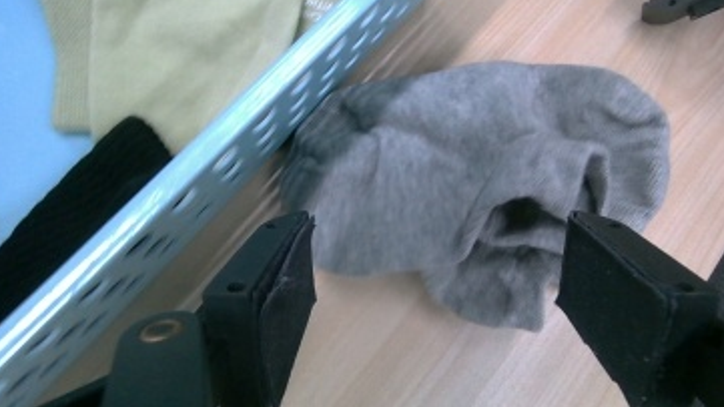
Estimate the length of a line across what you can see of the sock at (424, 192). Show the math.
Actual span ≈ 14.3 cm
Edges: (281, 186), (662, 202)
Span in the image = √((662 − 281)² + (202 − 186)²) = 381 px
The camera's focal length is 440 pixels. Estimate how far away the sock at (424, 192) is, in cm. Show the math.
Distance from the camera = focal length × actual span / span in the image = 440 × 14.3 / 381 = 16.5 cm
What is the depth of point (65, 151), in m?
0.150
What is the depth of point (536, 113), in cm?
16.3
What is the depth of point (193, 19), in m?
0.153
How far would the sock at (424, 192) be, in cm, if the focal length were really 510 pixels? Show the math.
Distance from the camera = focal length × actual span / span in the image = 510 × 14.3 / 381 = 19.1 cm
